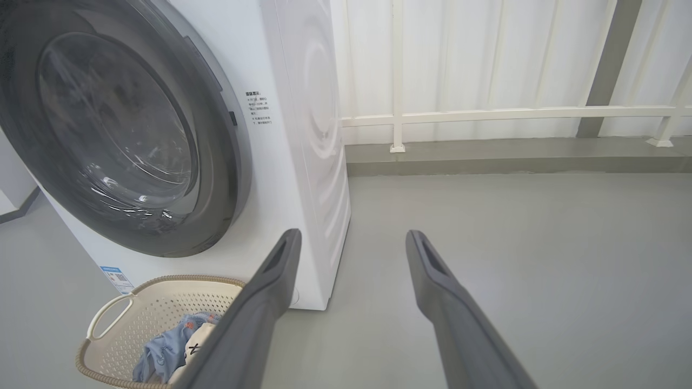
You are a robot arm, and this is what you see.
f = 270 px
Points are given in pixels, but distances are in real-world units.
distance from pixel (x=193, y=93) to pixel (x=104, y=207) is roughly 0.369 m
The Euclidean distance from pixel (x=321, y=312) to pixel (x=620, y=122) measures 1.580 m.
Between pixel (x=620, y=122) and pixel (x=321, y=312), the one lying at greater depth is pixel (x=620, y=122).
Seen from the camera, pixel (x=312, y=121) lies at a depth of 0.515 m.
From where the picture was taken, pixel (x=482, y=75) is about 1.126 m away.
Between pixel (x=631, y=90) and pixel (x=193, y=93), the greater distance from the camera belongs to pixel (x=631, y=90).
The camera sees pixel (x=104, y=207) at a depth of 0.523 m.
